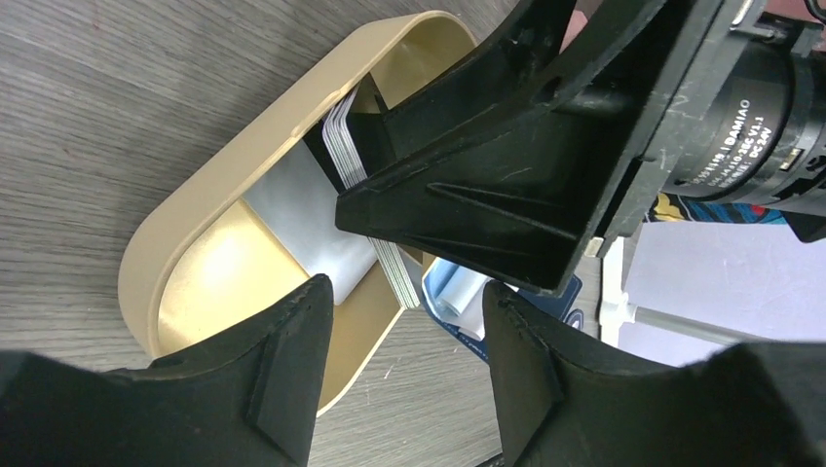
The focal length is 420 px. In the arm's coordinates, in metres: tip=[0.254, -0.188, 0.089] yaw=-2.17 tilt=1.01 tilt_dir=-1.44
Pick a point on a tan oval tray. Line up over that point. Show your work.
Tan oval tray: pixel (210, 269)
Where the gripper would land: (287, 247)
Error right in the image ≈ -0.035 m
Error up in the image ≈ -0.002 m
Image right, in the arm's axes = (cos(yaw), sin(yaw)) = (cos(-2.17), sin(-2.17)) = (-0.564, -0.826)
Image up, in the arm's axes = (-sin(yaw), cos(yaw)) = (0.826, -0.564)
Move = error right × image right + error up × image up = -0.035 × (-0.564, -0.826) + (-0.002) × (0.826, -0.564) = (0.018, 0.030) m
New position = tip + move = (0.254, -0.188) + (0.018, 0.030) = (0.272, -0.158) m
Distance to move = √(0.018² + 0.030²) = 0.035 m
Lined up already (within 0.02 m)? 0.035 ≥ 0.02, so no
